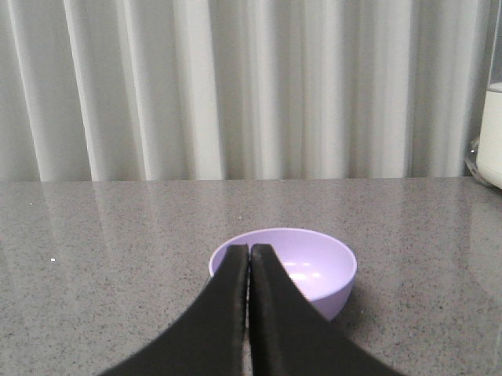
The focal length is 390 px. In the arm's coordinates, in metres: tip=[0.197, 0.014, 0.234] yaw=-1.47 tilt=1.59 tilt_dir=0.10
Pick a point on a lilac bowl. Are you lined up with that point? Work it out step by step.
Lilac bowl: pixel (318, 262)
Where the gripper would land if it went straight down: below the picture
Gap right in the picture ≈ 0.061 m
Gap up in the picture ≈ 0.241 m
Picture right, in the arm's axes = (cos(yaw), sin(yaw)) = (cos(-1.47), sin(-1.47)) = (0.101, -0.995)
Picture up, in the arm's axes = (-sin(yaw), cos(yaw)) = (0.995, 0.101)
Move = gap right × picture right + gap up × picture up = 0.061 × (0.101, -0.995) + 0.241 × (0.995, 0.101) = (0.246, -0.036) m
Goal = tip + move = (0.197, 0.014) + (0.246, -0.036) = (0.443, -0.022) m
Length of the move = √(0.246² + (-0.036)²) = 0.249 m
Lined up (within 0.02 m)? 0.249 ≥ 0.02, so no
